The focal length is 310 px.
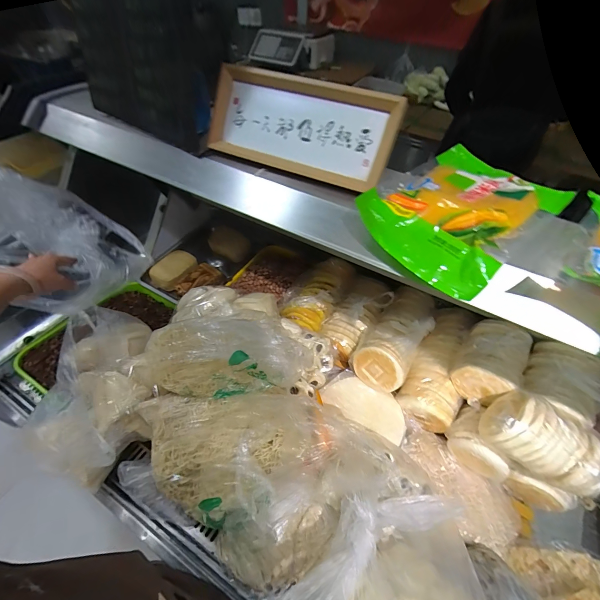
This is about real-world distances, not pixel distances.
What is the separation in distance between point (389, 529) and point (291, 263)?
0.885 m

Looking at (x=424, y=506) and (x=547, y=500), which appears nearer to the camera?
(x=424, y=506)

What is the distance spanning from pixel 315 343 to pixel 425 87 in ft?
5.963

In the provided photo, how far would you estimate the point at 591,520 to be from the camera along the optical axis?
0.735 meters

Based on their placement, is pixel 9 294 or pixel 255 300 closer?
pixel 9 294

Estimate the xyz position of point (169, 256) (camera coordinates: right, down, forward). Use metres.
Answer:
(-0.549, -0.184, 1.312)

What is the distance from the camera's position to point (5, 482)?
2.671 ft

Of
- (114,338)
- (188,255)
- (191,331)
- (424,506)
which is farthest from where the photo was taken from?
(188,255)

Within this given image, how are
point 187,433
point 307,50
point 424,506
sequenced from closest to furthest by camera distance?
point 424,506
point 187,433
point 307,50

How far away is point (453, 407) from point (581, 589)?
0.382 metres

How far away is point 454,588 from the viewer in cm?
46.1

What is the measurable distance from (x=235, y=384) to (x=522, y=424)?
566mm

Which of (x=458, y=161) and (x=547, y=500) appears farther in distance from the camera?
(x=547, y=500)

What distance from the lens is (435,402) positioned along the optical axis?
734mm

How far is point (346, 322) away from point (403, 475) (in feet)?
1.368

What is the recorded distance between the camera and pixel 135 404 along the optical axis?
2.127 feet

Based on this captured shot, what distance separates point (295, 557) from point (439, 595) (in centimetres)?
27.4

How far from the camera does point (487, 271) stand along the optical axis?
330mm

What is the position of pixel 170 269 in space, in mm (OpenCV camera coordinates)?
(-532, -125, 1282)

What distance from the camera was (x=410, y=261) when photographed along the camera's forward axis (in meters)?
0.359

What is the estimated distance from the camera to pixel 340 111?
0.424 m

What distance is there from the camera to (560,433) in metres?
0.579

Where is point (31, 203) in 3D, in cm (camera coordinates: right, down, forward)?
(-57.4, -20.7, 66.5)
